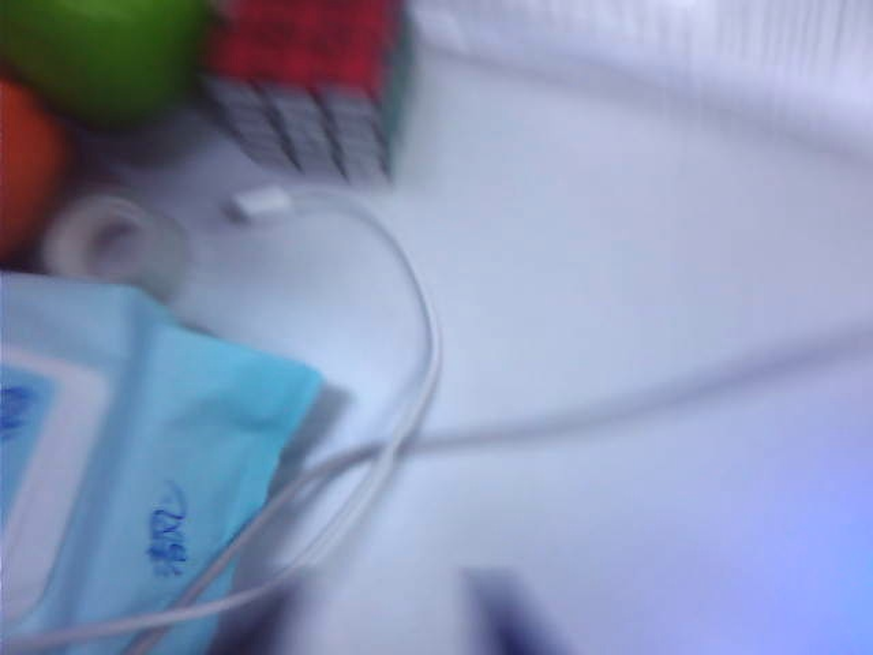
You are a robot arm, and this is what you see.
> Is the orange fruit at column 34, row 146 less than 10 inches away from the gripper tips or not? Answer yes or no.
Yes
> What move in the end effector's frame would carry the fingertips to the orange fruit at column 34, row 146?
Left: 5.3 inches; up: 1.2 inches; forward: 5.9 inches
